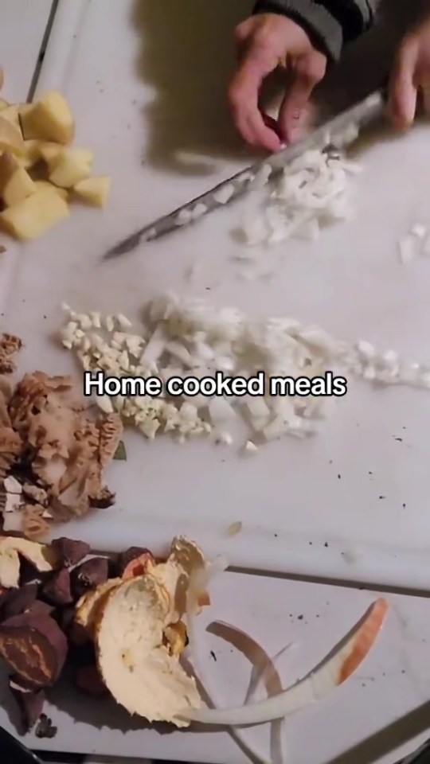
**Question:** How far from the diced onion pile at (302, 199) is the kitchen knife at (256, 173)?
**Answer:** approximately 1.5 inches

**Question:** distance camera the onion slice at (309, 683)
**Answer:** approximately 30.8 inches

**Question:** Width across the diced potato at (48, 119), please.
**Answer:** approximately 1.3 inches

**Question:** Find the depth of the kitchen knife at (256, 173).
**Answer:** approximately 35.1 inches

